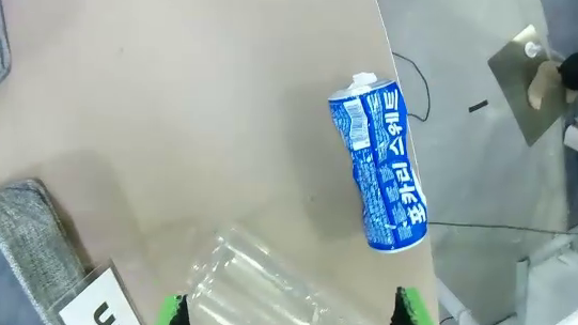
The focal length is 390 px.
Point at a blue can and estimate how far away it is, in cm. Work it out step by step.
Location: (379, 165)
Edges: (359, 75), (407, 247)
Apparent span = √((407 - 359)² + (247 - 75)²) = 179 px
Physical span ≈ 13.5 cm
Depth = focal length · physical span / apparent span = 390 · 13.5 / 179 = 29.4 cm
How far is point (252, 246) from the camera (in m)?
0.323
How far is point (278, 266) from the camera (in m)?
0.330
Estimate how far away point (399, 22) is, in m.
1.117
